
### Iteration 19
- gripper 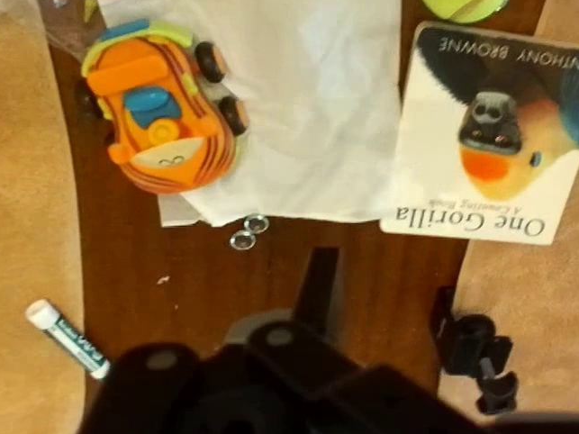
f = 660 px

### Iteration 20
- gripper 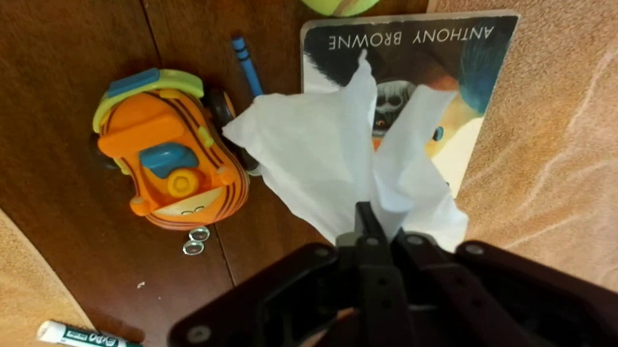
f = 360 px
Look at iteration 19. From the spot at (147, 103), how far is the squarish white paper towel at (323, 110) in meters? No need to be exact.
The distance is about 0.13 m.

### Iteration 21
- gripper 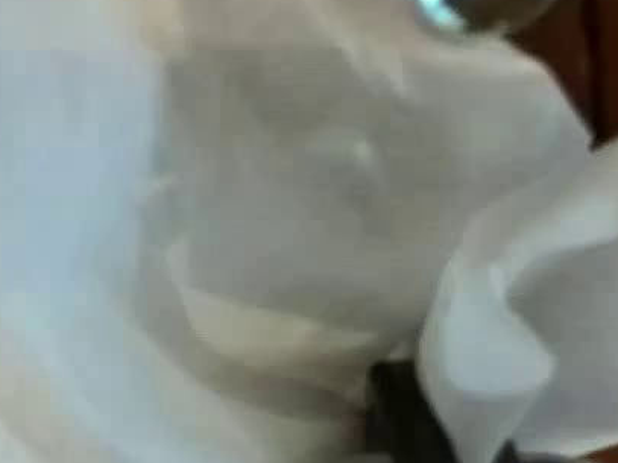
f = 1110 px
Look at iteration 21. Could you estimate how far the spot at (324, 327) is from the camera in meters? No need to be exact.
Roughly 0.15 m.
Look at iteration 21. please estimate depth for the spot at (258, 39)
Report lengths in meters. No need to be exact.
The depth is 0.14 m.
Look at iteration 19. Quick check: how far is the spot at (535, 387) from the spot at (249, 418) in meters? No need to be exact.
Around 0.65 m, point to point.
